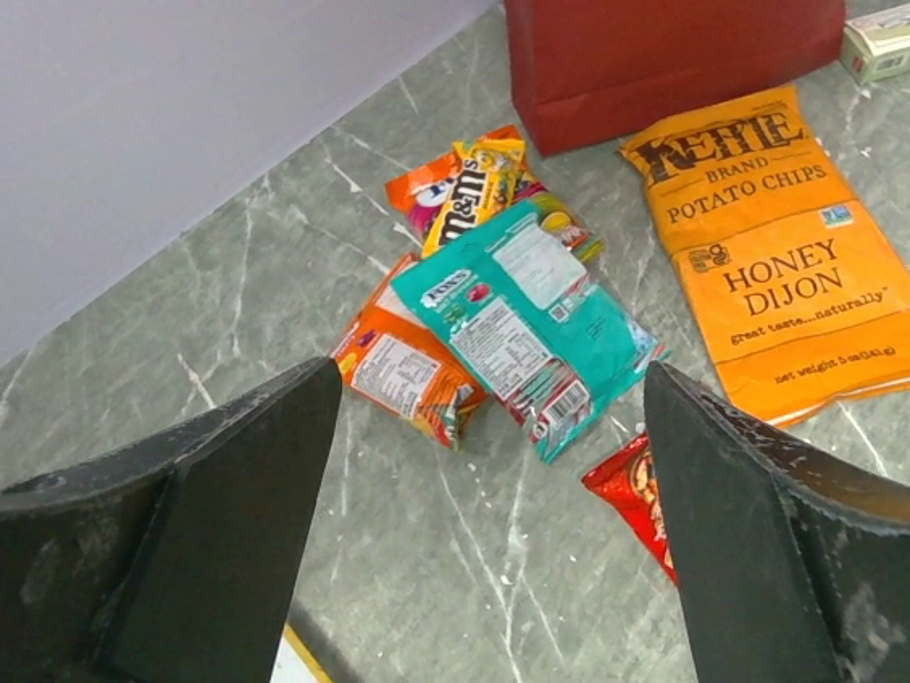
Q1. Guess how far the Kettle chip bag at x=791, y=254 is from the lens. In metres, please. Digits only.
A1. 0.501

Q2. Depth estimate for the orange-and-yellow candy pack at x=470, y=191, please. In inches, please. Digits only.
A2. 20.5

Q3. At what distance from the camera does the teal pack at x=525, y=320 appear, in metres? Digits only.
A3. 0.467

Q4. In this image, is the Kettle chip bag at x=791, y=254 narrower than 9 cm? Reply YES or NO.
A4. NO

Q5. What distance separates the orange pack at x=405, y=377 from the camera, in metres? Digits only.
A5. 0.469

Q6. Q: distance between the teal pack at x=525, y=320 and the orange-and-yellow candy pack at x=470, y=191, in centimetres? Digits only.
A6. 12.5

